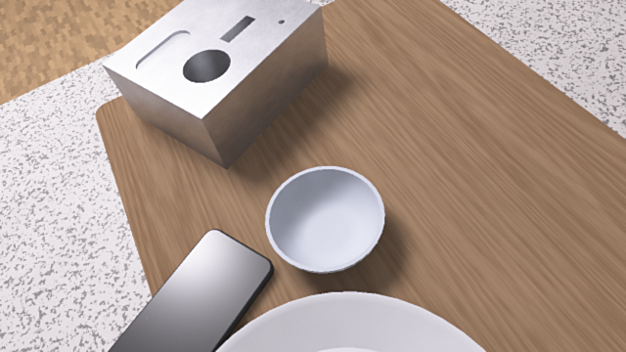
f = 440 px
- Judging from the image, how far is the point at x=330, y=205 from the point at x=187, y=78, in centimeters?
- Roughly 18cm.
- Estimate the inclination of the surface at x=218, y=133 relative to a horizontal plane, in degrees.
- Roughly 90 degrees.
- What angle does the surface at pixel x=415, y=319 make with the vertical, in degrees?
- Roughly 61 degrees.
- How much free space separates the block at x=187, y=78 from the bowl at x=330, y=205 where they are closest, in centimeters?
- Roughly 7cm.
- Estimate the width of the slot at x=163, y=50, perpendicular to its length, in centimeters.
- Roughly 2cm.
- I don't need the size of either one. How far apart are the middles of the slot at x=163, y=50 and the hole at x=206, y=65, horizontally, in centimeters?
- Roughly 5cm.
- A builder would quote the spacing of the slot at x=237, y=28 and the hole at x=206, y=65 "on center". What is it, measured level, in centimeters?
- Roughly 5cm.
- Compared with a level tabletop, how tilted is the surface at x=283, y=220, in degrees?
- Roughly 52 degrees.
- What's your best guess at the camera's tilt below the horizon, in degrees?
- Roughly 55 degrees.
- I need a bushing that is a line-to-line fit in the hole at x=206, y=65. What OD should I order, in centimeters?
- Roughly 4cm.
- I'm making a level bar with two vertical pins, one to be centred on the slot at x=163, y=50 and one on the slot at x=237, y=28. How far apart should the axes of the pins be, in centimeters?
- Roughly 7cm.
